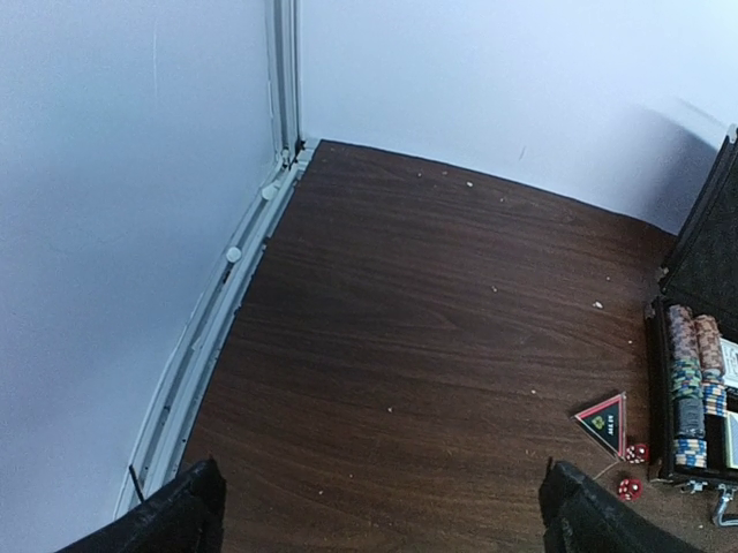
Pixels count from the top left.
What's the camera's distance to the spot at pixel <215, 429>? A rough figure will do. The depth is 0.28 m.
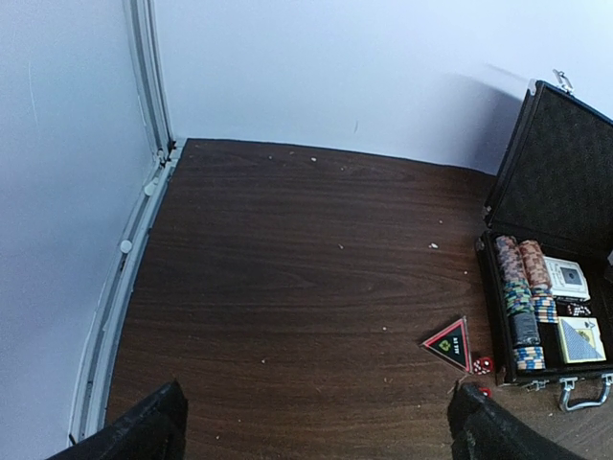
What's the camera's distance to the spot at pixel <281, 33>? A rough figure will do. The depth is 0.37 m.
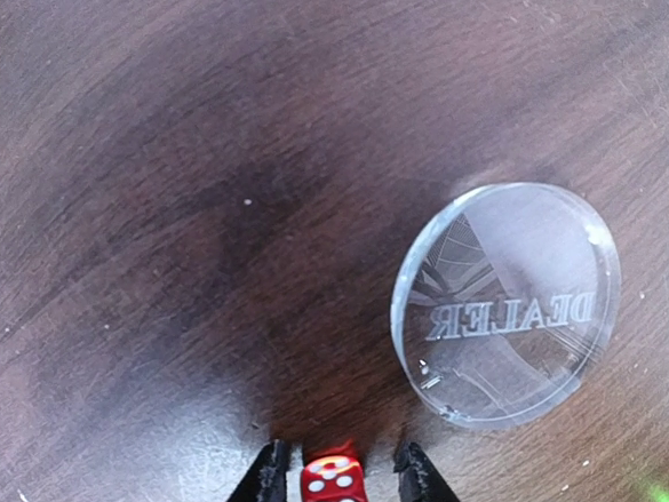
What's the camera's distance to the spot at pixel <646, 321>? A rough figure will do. The depth is 0.10 m.
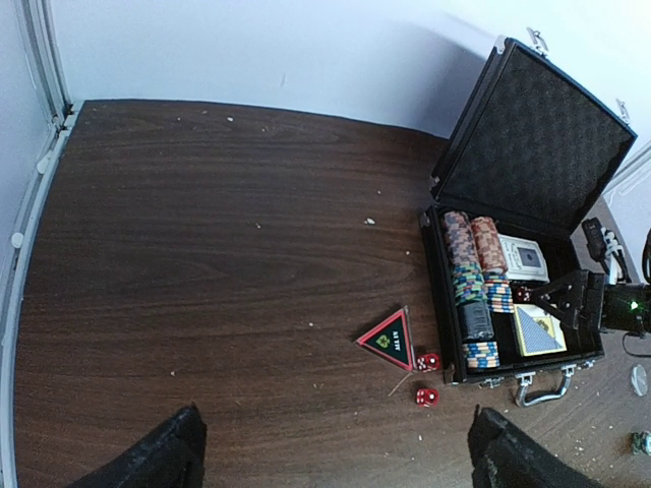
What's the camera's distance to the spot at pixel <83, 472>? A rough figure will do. The depth is 0.18 m.
